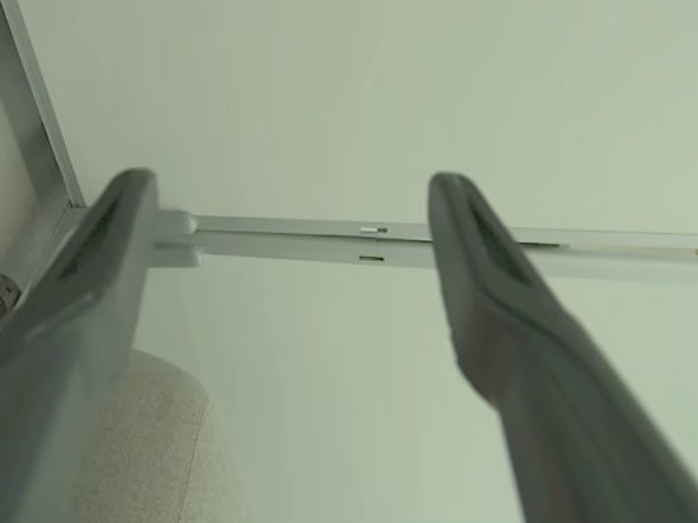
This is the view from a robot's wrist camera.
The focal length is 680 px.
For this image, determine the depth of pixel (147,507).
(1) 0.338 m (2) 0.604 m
(2)
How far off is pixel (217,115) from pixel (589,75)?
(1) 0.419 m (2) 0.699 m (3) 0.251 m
(1)
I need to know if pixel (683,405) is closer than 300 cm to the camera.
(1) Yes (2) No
(1)
